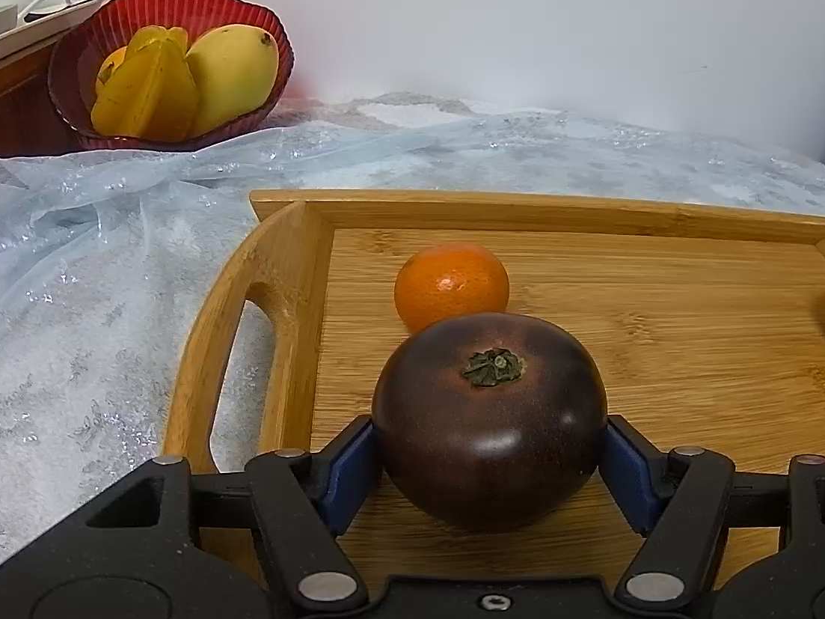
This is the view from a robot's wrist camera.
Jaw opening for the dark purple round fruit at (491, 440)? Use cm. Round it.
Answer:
6 cm
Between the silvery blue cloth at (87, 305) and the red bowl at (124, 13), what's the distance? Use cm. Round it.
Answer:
34 cm
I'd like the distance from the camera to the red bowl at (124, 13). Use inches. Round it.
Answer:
15 in
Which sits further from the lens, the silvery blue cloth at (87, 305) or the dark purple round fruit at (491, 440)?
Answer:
The silvery blue cloth
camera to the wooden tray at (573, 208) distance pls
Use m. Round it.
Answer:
0.28 m
